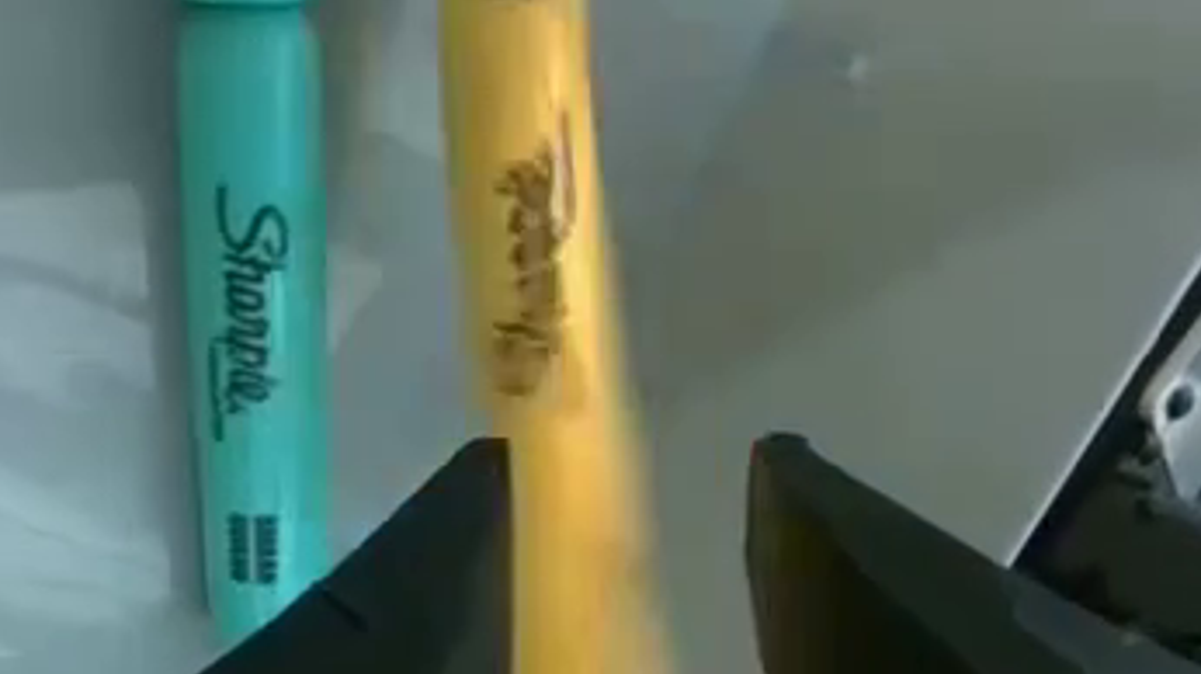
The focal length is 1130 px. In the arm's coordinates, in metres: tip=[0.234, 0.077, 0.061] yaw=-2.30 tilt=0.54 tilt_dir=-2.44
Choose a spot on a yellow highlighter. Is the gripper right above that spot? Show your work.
Yellow highlighter: pixel (532, 258)
Spot straight below the gripper: (518, 379)
Offset right in the image ≈ 0.006 m
Offset up in the image ≈ 0.012 m
Image right, in the arm's axes = (cos(yaw), sin(yaw)) = (cos(-2.30), sin(-2.30)) = (-0.666, -0.746)
Image up, in the arm's axes = (-sin(yaw), cos(yaw)) = (0.746, -0.666)
Move = offset right · image right + offset up · image up = 0.006 · (-0.666, -0.746) + 0.012 · (0.746, -0.666) = (0.005, -0.012) m
Target = tip + move = (0.234, 0.077) + (0.005, -0.012) = (0.239, 0.065) m
Length of the move = √(0.005² + (-0.012)²) = 0.013 m
Lined up (within 0.02 m)? 0.013 < 0.02, so yes
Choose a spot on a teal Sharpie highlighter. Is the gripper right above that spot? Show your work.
Teal Sharpie highlighter: pixel (237, 175)
Spot straight below the gripper: (518, 379)
Offset right in the image ≈ -0.021 m
Offset up in the image ≈ 0.019 m
Image right, in the arm's axes = (cos(yaw), sin(yaw)) = (cos(-2.30), sin(-2.30)) = (-0.666, -0.746)
Image up, in the arm's axes = (-sin(yaw), cos(yaw)) = (0.746, -0.666)
Move = offset right · image right + offset up · image up = -0.021 · (-0.666, -0.746) + 0.019 · (0.746, -0.666) = (0.028, 0.003) m
Target = tip + move = (0.234, 0.077) + (0.028, 0.003) = (0.262, 0.080) m
Length of the move = √(0.028² + 0.003²) = 0.028 m
Lined up (within 0.02 m)? 0.028 ≥ 0.02, so no
